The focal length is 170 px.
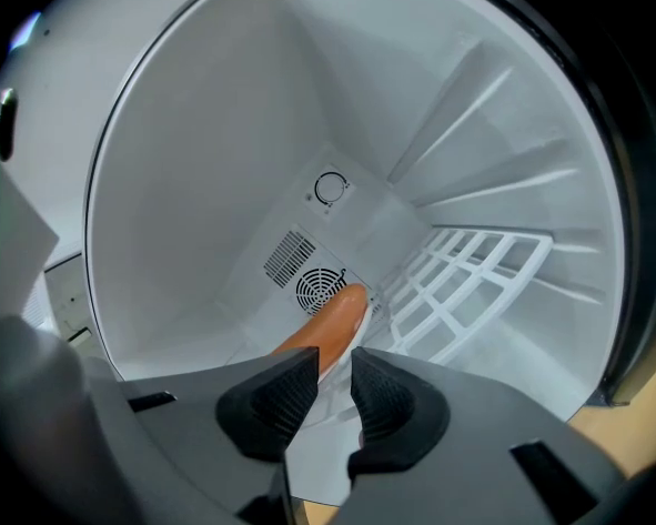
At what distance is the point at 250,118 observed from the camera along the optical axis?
0.091m

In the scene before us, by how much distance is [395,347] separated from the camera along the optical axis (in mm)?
101

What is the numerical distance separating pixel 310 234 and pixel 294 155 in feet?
0.352

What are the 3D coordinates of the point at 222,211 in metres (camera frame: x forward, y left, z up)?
(0.150, 0.105, 0.051)

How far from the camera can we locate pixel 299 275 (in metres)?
0.255

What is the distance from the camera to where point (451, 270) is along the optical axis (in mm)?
111

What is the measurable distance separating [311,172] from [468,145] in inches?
7.73

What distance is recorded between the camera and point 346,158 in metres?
0.204

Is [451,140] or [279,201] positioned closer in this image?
[451,140]

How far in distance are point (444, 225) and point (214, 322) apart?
38.2 cm

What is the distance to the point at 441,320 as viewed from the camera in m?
0.087

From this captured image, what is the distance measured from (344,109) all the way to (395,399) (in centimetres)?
20.0

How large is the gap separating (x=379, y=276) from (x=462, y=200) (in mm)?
152

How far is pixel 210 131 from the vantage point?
7.9cm

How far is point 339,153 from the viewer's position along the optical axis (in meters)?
0.205

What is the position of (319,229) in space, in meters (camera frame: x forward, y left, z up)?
(0.236, 0.013, 0.047)

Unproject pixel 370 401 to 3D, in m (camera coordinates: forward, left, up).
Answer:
(0.080, -0.024, -0.082)

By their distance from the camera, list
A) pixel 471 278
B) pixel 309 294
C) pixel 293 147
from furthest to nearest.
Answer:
pixel 309 294 > pixel 293 147 > pixel 471 278

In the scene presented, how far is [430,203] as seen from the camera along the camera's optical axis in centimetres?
14.8

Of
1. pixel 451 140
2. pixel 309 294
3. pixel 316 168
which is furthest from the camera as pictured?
pixel 309 294

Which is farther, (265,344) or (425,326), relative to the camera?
(265,344)

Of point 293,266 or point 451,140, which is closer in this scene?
point 451,140

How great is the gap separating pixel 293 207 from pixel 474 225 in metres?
0.218
